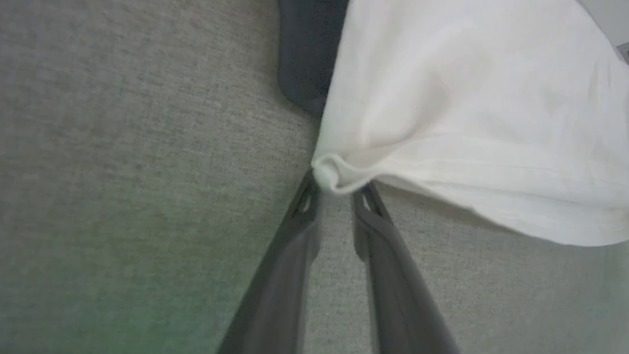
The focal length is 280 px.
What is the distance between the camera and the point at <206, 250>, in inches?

about 4.0 in

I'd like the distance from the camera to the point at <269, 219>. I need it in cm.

about 11.3 cm

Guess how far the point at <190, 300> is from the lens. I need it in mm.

about 101 mm

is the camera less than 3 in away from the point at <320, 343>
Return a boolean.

false

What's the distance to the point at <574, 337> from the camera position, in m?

about 0.227 m

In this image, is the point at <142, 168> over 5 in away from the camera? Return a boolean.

false

